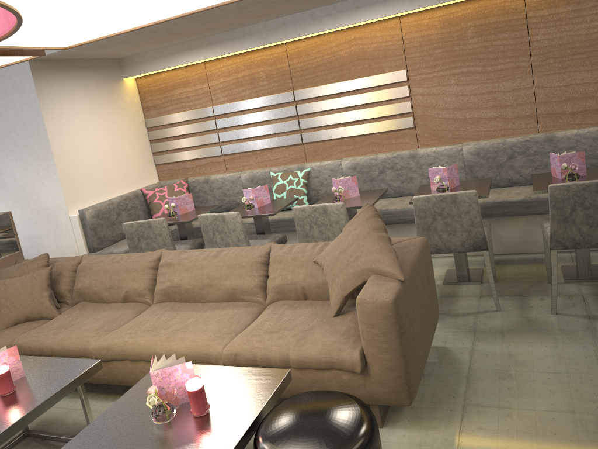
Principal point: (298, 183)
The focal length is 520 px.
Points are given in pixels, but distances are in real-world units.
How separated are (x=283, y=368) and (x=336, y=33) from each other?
3.16 metres

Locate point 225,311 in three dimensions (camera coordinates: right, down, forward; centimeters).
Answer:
(-41, 70, 284)

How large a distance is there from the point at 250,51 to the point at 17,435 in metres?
3.56

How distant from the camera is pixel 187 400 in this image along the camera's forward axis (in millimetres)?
1982

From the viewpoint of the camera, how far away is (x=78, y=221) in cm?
453

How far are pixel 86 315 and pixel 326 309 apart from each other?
158 centimetres

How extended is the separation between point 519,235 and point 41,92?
161 inches

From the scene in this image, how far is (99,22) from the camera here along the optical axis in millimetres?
2070

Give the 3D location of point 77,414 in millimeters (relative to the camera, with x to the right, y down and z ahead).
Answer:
(-1219, 1266, 2840)

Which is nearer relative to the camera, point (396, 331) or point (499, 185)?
point (396, 331)

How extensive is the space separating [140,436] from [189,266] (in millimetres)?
1313

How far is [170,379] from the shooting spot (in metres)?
1.96

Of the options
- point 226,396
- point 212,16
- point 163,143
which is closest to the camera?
point 226,396

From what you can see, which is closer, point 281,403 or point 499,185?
point 281,403

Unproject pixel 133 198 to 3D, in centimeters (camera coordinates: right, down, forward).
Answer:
(-162, 14, 506)

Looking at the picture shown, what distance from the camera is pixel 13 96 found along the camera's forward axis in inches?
177

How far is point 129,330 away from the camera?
9.29 ft

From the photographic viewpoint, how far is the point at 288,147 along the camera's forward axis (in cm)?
502

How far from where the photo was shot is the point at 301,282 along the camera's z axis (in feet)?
8.97

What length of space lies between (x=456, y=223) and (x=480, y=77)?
168cm

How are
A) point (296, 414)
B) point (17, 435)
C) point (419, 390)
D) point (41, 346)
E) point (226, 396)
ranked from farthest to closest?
point (41, 346), point (17, 435), point (419, 390), point (226, 396), point (296, 414)

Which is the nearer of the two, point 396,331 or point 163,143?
point 396,331

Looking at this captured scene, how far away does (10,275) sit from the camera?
3492 mm
